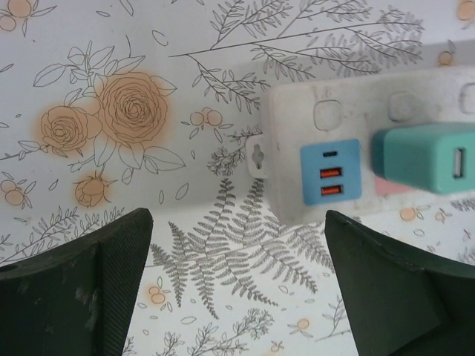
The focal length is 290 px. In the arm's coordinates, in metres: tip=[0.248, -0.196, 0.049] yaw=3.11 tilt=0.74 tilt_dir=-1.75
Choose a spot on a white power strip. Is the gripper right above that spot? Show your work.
White power strip: at (356, 110)
Spot straight below the gripper: (229, 199)
Gap right in the picture: about 0.065 m
Gap up in the picture: about 0.053 m
Picture right, in the arm's axes = (cos(yaw), sin(yaw)) = (cos(3.11), sin(3.11)) = (-1.000, 0.032)
Picture up, in the arm's axes = (-sin(yaw), cos(yaw)) = (-0.032, -1.000)
Move = gap right * picture right + gap up * picture up = 0.065 * (-1.000, 0.032) + 0.053 * (-0.032, -1.000) = (-0.067, -0.051) m
New position = tip + move = (0.248, -0.196) + (-0.067, -0.051) = (0.181, -0.247) m
Length of the move = sqrt((-0.067)^2 + (-0.051)^2) = 0.084 m
Lined up (within 0.02 m)? 0.084 >= 0.02, so no
